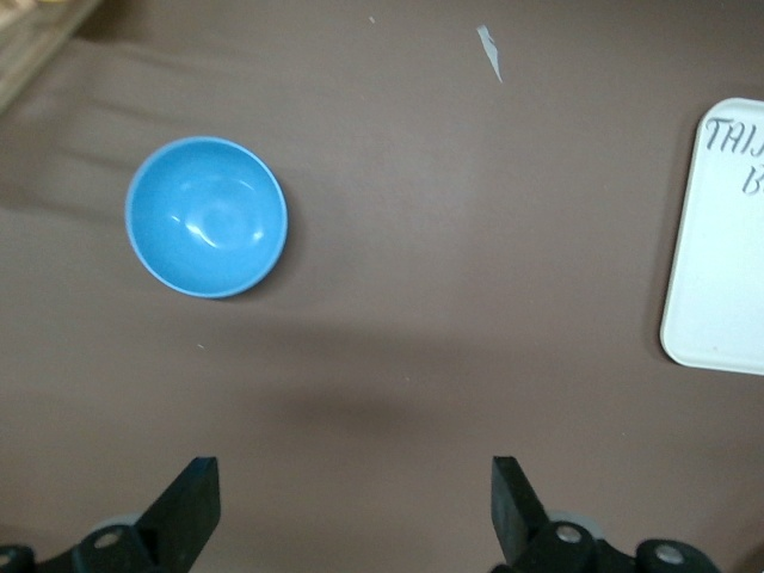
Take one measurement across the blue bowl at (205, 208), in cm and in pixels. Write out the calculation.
True size: about 13.6 cm
Edges: (171, 287), (241, 147)
Size in pixels = sqrt((241 - 171)^2 + (287 - 147)^2) = 157 px
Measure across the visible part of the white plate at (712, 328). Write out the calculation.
True size: about 26.0 cm
Edges: (712, 109), (712, 368)
Size in pixels = 368 - 109 = 259 px
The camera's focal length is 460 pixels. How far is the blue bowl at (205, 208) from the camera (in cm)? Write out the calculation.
Depth = focal length * true size / size in pixels = 460 * 13.6 / 157 = 39.8 cm
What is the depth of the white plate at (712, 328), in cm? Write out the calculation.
Depth = focal length * true size / size in pixels = 460 * 26.0 / 259 = 46.2 cm
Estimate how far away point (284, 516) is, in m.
0.47
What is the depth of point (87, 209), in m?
0.44
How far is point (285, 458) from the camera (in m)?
0.47
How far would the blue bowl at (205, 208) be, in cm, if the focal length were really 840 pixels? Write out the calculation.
Depth = focal length * true size / size in pixels = 840 * 13.6 / 157 = 72.8 cm
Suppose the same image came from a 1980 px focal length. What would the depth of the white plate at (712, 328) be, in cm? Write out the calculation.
Depth = focal length * true size / size in pixels = 1980 * 26.0 / 259 = 198.8 cm
